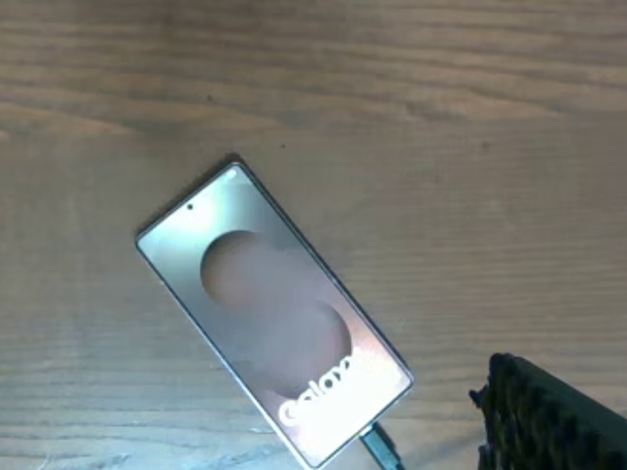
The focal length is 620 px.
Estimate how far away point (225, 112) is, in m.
0.374
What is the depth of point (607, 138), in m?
0.388
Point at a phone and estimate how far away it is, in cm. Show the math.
Location: (310, 359)
Opposite edges: (181, 198), (365, 428)
Size in the image = √((365 - 181)² + (428 - 198)²) = 295 px
Actual size ≈ 16.4 cm
Depth = focal length · actual size / size in the image = 620 · 16.4 / 295 = 34.5 cm
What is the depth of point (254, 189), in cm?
35.6
